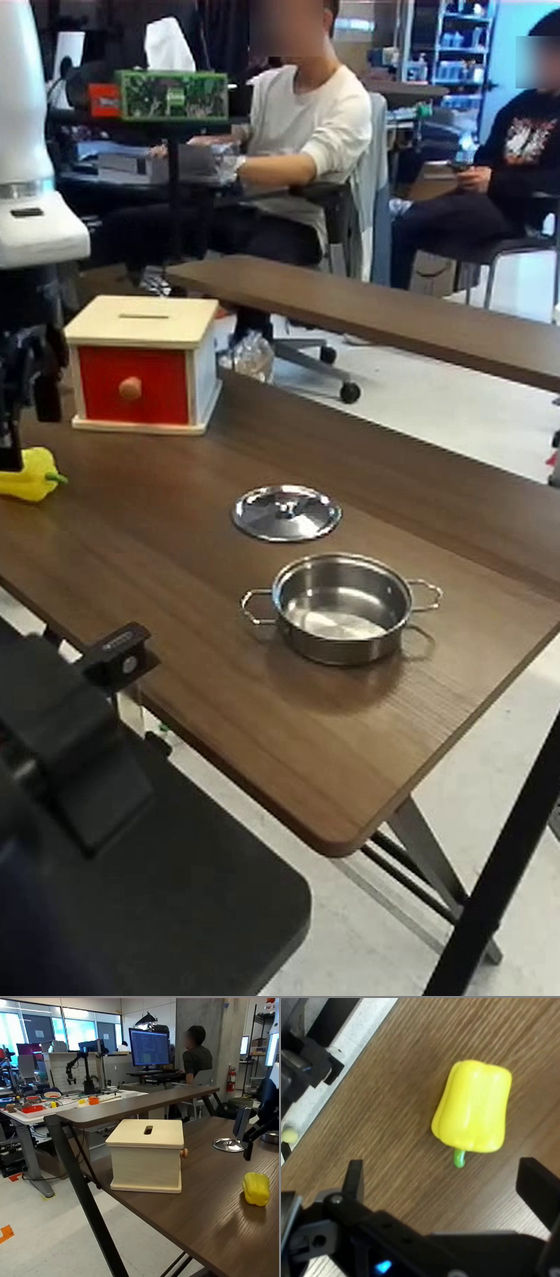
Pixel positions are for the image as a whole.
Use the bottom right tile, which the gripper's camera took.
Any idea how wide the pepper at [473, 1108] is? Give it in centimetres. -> 5.0
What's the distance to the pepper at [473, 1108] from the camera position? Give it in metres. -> 0.192
